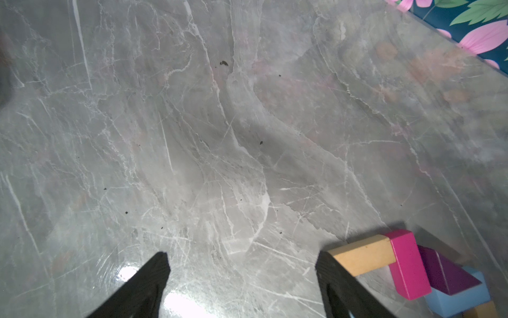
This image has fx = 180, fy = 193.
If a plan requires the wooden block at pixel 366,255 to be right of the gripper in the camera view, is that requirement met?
yes
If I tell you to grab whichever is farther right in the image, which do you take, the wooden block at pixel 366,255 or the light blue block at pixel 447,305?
the light blue block
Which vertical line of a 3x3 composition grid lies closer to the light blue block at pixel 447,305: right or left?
right
